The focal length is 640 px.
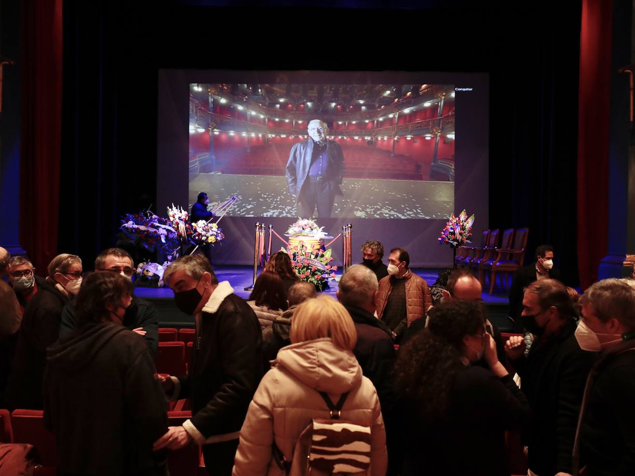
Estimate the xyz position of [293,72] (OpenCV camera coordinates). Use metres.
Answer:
(-0.48, -3.34, 12.82)

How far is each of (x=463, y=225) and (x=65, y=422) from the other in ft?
27.7

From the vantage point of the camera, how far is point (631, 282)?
3416mm

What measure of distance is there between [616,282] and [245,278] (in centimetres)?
898

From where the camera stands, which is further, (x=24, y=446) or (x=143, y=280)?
(x=143, y=280)

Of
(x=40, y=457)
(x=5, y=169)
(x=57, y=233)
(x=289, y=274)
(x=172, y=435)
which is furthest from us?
(x=57, y=233)

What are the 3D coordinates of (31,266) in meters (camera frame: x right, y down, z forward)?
(-1.74, 0.17, 3.86)

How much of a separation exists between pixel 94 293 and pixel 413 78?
11510mm

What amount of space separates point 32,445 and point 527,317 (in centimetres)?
204

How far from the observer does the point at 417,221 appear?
516 inches

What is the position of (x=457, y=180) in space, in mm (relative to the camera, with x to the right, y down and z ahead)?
(2870, -1186, 13030)

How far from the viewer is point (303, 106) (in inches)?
510

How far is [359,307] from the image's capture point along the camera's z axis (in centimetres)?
269

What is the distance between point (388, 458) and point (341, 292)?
0.70m

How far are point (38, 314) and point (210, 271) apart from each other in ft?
3.29

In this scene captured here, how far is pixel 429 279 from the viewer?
11.1 m

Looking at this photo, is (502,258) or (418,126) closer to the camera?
(502,258)

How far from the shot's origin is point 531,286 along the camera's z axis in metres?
2.53

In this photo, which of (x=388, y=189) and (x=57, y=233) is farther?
(x=388, y=189)

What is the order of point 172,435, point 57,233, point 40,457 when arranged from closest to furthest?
point 172,435 → point 40,457 → point 57,233

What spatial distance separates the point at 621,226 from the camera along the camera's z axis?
7.26 m

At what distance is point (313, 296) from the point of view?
3059mm

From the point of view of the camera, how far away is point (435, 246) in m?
13.2
